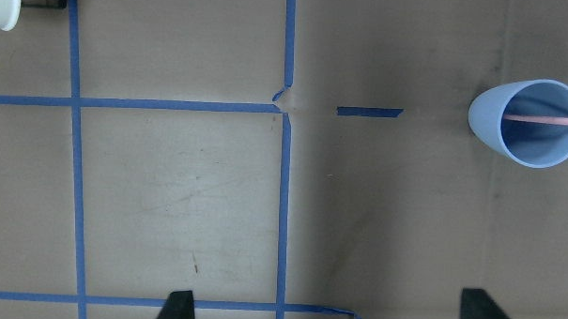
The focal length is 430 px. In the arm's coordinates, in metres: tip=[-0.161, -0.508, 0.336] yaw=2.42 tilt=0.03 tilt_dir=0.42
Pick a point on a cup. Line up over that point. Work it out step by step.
Cup: at (539, 145)
Going straight down, the gripper lands at: (310, 148)
Error right in the picture ≈ 0.227 m
Error up in the picture ≈ 0.010 m
Picture right, in the arm's axes = (cos(yaw), sin(yaw)) = (cos(2.42), sin(2.42)) = (-0.751, 0.661)
Picture up, in the arm's axes = (-sin(yaw), cos(yaw)) = (-0.661, -0.751)
Move = error right * picture right + error up * picture up = 0.227 * (-0.751, 0.661) + 0.010 * (-0.661, -0.751) = (-0.177, 0.143) m
New position = tip + move = (-0.161, -0.508) + (-0.177, 0.143) = (-0.338, -0.365) m
Length of the move = sqrt((-0.177)^2 + 0.143^2) = 0.228 m
Lined up already (within 0.02 m)? 0.228 >= 0.02, so no
